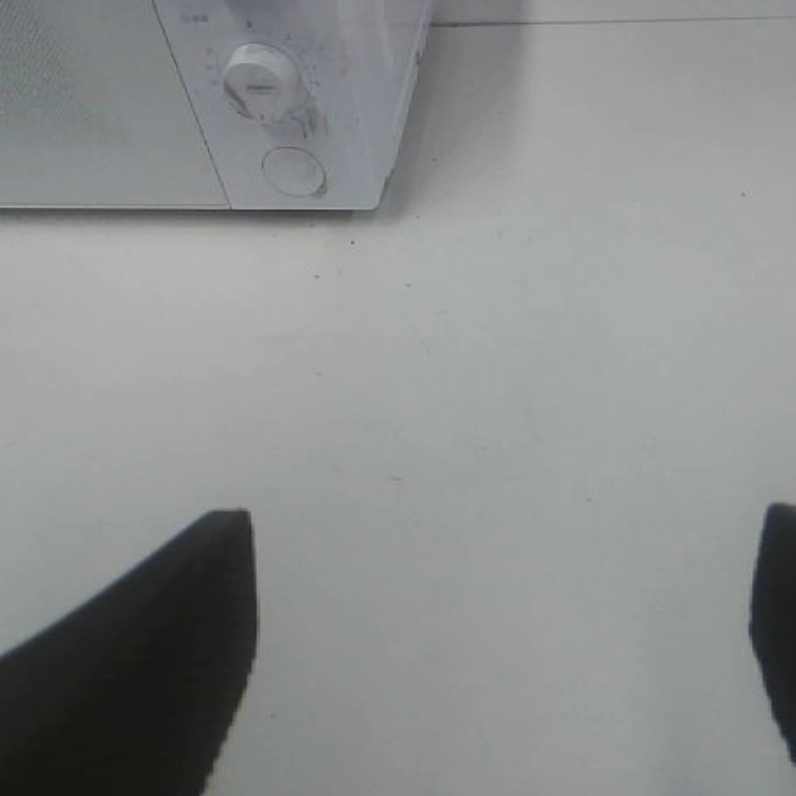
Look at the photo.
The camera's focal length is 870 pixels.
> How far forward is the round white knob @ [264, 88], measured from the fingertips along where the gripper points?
36.9 cm
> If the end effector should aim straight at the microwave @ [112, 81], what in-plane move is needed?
20.2 cm left and 3.5 cm up
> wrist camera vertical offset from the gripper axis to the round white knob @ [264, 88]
3.4 cm up
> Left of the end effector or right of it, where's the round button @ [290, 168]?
left
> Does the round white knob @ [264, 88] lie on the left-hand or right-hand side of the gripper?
left
